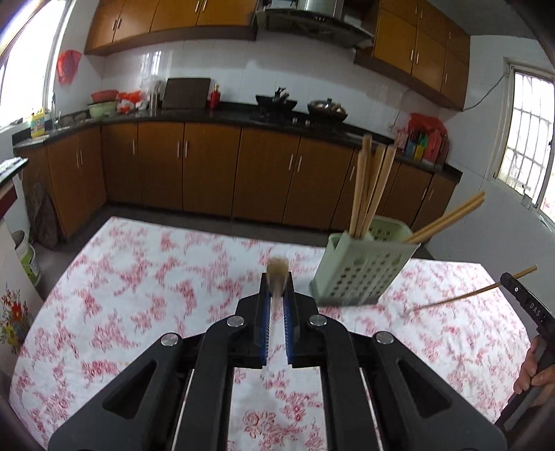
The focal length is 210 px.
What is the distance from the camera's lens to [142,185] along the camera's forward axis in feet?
4.514

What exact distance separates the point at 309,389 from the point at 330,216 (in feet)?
4.842

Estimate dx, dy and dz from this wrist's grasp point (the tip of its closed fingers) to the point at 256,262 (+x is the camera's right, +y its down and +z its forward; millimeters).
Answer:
(-37, 31, 248)

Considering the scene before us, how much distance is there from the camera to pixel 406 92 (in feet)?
5.015

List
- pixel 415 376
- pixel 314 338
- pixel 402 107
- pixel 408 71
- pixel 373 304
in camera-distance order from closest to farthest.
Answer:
pixel 415 376 < pixel 314 338 < pixel 373 304 < pixel 408 71 < pixel 402 107

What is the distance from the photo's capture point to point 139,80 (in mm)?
1371

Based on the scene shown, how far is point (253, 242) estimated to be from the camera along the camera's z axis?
42.5 centimetres

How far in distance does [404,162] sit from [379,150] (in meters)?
1.557

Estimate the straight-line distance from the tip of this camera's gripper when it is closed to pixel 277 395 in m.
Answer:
0.175

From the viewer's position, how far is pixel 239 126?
3.987 feet

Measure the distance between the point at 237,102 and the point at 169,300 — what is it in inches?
70.00

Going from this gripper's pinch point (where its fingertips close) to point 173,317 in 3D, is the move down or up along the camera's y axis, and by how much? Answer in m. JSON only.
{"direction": "down", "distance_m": 0.093}

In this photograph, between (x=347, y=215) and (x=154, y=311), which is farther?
(x=347, y=215)

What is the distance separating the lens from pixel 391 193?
149.7cm

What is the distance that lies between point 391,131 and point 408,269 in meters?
1.860

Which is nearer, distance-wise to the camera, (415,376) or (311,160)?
(415,376)

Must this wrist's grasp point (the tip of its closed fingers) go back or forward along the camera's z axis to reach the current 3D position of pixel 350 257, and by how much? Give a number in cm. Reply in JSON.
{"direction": "forward", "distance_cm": 13.1}

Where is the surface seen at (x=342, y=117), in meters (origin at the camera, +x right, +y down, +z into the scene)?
(0.485, -0.802, 1.397)

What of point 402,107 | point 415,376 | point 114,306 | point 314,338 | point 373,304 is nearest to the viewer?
point 415,376

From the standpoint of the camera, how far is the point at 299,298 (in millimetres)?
97

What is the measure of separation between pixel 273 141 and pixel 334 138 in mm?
401

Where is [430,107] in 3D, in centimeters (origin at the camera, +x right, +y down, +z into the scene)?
(164.7, -126.1, 157.9)

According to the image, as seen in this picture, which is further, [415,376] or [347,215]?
[347,215]

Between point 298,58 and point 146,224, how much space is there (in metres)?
1.804

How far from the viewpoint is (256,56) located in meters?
1.390

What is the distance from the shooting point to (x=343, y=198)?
1.524 m

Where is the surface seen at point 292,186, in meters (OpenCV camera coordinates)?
(0.106, -0.268, 1.457)
